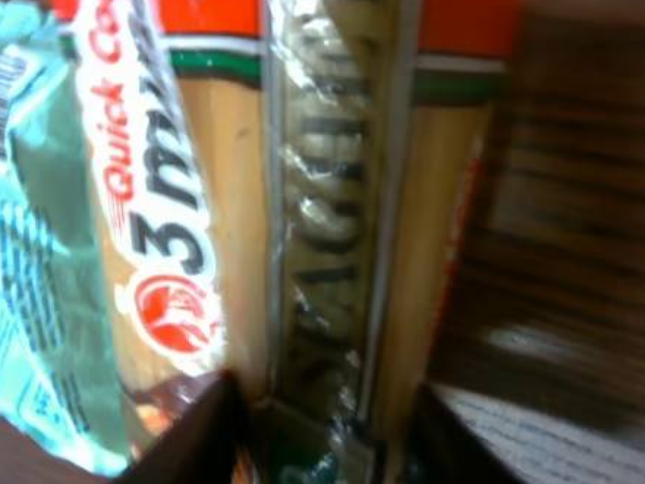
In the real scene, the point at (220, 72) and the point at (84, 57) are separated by 3.3 cm, point to point.
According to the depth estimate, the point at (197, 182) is 8.0 cm from the camera.
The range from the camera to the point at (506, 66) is 7.9 cm.
